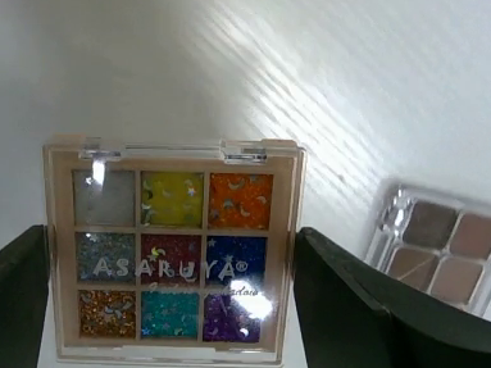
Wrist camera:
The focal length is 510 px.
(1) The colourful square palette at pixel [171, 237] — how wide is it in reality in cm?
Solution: 6.5 cm
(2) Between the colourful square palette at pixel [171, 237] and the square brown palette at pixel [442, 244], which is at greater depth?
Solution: the square brown palette
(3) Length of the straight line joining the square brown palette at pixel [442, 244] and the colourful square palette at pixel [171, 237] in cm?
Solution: 13.5 cm
